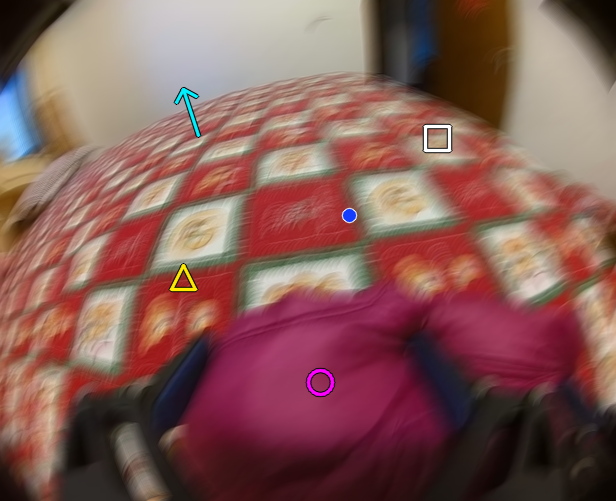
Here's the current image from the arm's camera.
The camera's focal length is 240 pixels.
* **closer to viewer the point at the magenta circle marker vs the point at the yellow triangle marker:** the point at the magenta circle marker
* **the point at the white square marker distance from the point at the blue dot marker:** 230 millimetres
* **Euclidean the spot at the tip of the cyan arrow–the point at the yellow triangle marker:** 1827 millimetres
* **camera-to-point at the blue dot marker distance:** 182 millimetres
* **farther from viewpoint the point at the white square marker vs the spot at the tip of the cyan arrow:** the spot at the tip of the cyan arrow
